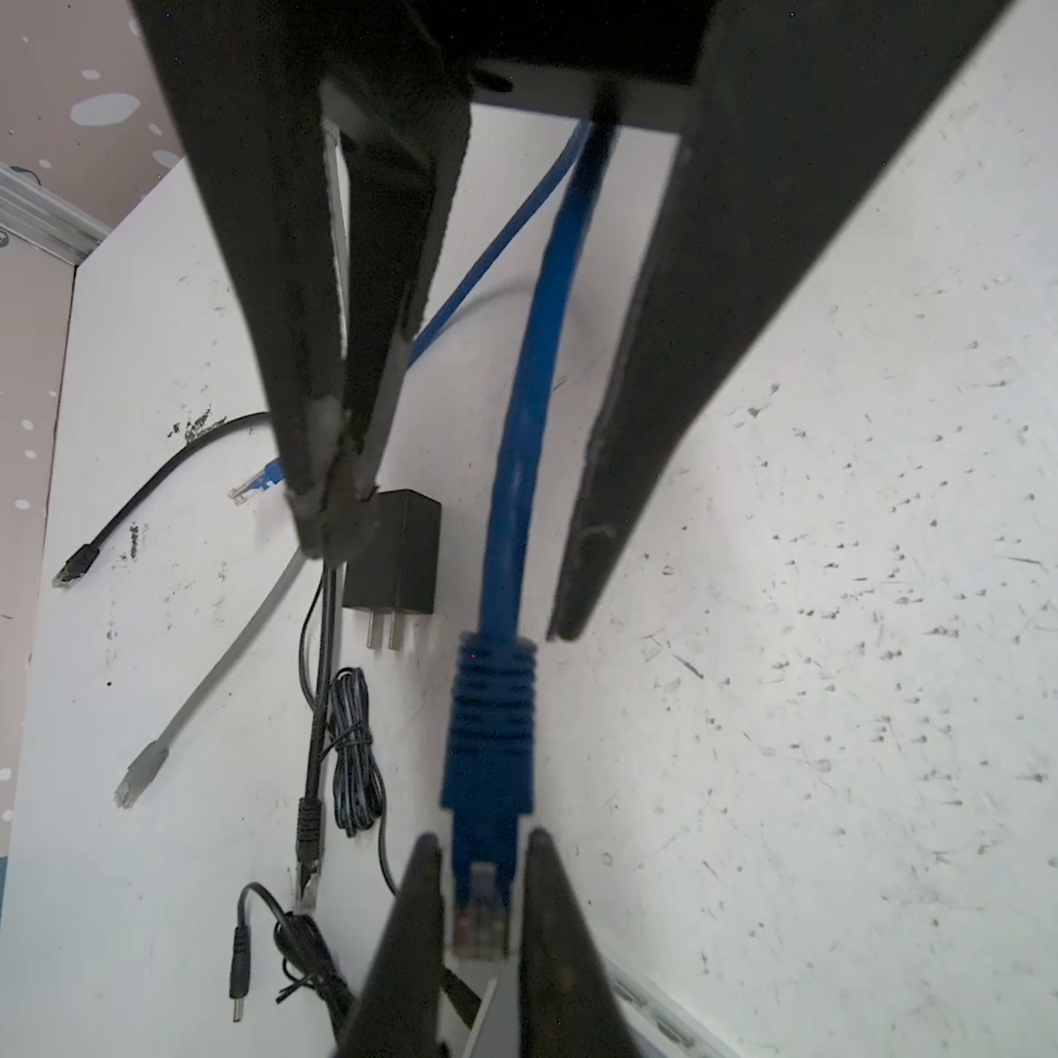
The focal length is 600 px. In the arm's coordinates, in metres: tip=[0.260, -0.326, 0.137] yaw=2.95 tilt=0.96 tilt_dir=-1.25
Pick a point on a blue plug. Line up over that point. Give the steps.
Blue plug: pixel (488, 723)
Spot straight below the gripper: (697, 794)
Error right in the picture: about 0.013 m, ignoring height (the point only appears left of the landing spot because of the viewpoint)
Error up in the picture: about 0.019 m
Picture right, in the arm's axes = (cos(yaw), sin(yaw)) = (cos(2.95), sin(2.95)) = (-0.982, 0.190)
Picture up, in the arm's axes = (-sin(yaw), cos(yaw)) = (-0.190, -0.982)
Move = error right * picture right + error up * picture up = 0.013 * (-0.982, 0.190) + 0.019 * (-0.190, -0.982) = (-0.016, -0.016) m
New position = tip + move = (0.260, -0.326) + (-0.016, -0.016) = (0.244, -0.342) m
Distance to move = sqrt((-0.016)^2 + (-0.016)^2) = 0.023 m
Lined up to begin with (within 0.02 m)? 0.023 >= 0.02, so no
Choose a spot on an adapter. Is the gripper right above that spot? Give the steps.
Adapter: pixel (397, 558)
Spot straight below the gripper: (697, 794)
Error right in the picture: about -0.108 m
Error up in the picture: about 0.084 m
Picture right, in the arm's axes = (cos(yaw), sin(yaw)) = (cos(2.95), sin(2.95)) = (-0.982, 0.190)
Picture up, in the arm's axes = (-sin(yaw), cos(yaw)) = (-0.190, -0.982)
Move = error right * picture right + error up * picture up = -0.108 * (-0.982, 0.190) + 0.084 * (-0.190, -0.982) = (0.090, -0.103) m
New position = tip + move = (0.260, -0.326) + (0.090, -0.103) = (0.350, -0.429) m
Distance to move = sqrt(0.090^2 + (-0.103)^2) = 0.137 m
Lined up (within 0.02 m)? 0.137 >= 0.02, so no
